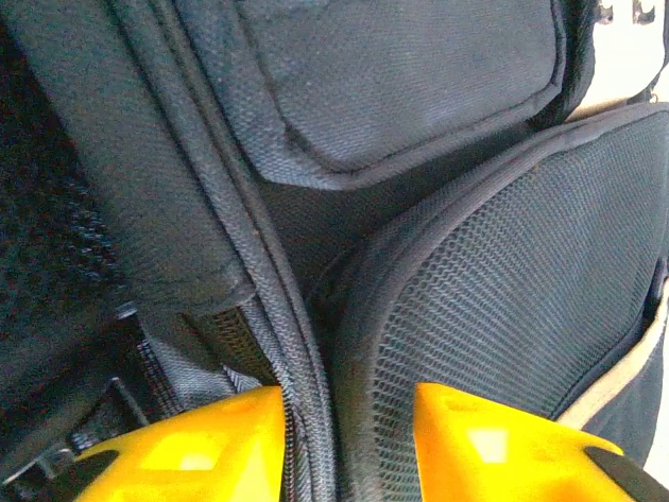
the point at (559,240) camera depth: 128 mm
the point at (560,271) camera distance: 131 mm
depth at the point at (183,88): 66 mm
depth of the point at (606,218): 148 mm
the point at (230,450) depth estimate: 64 mm
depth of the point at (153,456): 63 mm
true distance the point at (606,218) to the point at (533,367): 63 mm
